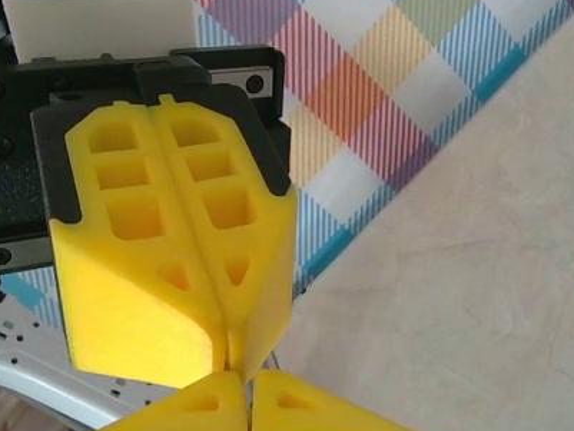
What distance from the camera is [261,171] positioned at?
4.69 inches

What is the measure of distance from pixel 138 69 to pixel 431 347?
1.563ft

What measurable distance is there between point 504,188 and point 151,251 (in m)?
0.573

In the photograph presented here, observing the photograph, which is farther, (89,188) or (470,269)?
(470,269)

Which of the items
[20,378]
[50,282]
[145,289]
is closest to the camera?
[145,289]

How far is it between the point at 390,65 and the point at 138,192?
2.315ft

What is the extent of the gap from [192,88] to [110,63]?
0.023 m

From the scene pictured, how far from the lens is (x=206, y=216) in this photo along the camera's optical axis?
0.108m

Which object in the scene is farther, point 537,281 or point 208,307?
point 537,281

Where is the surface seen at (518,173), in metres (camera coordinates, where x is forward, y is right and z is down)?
(0.612, 0.243, -0.044)

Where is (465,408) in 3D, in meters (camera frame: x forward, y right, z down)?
(0.482, 0.146, 0.159)

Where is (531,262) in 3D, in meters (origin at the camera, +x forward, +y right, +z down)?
(0.527, 0.219, 0.042)

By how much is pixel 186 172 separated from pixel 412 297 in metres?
0.530

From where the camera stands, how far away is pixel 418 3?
0.744 m

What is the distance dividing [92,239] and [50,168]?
0.021 meters

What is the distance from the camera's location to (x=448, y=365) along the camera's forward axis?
1.713 feet

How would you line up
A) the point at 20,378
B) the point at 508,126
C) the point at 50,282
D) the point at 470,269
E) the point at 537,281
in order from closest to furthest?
the point at 20,378, the point at 537,281, the point at 470,269, the point at 508,126, the point at 50,282

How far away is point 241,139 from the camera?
124 millimetres

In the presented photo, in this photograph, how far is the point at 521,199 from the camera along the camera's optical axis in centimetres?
58.5

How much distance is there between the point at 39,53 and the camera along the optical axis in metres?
0.141

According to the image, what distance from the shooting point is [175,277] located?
10.0cm

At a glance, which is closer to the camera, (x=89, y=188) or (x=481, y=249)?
(x=89, y=188)

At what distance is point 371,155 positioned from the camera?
804 millimetres
